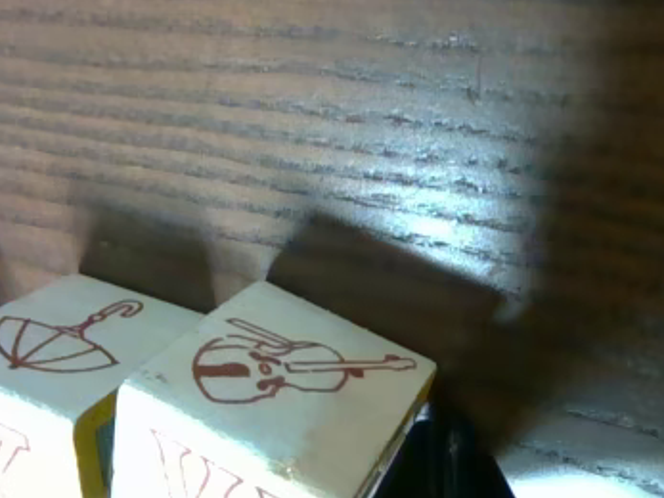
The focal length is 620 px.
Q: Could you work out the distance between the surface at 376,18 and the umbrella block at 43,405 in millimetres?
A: Around 66 mm.
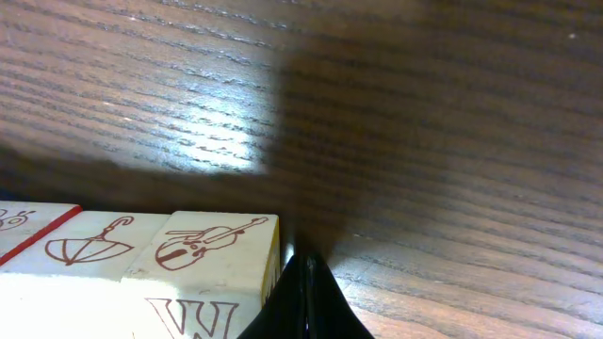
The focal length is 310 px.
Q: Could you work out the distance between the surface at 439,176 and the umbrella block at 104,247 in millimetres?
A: Around 91 mm.
